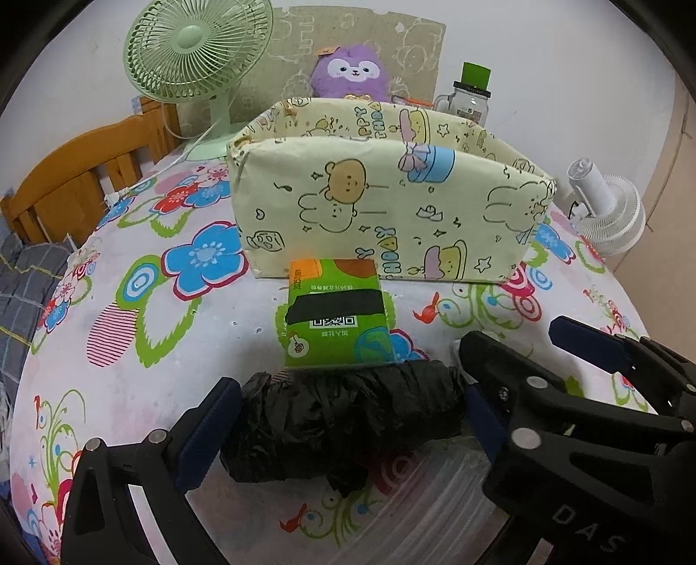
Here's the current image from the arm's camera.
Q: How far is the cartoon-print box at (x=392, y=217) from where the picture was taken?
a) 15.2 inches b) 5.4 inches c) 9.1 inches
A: b
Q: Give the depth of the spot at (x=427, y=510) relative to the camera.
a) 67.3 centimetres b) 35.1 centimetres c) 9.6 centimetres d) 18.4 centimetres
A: c
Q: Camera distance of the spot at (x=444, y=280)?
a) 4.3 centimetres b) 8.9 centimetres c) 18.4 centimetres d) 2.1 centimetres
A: c
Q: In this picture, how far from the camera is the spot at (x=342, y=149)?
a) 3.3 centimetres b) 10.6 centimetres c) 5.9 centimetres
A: b
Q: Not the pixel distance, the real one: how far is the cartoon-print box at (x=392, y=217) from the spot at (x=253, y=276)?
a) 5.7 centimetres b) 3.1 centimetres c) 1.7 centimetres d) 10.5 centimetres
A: d
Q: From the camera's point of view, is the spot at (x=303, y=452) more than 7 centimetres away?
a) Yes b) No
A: a
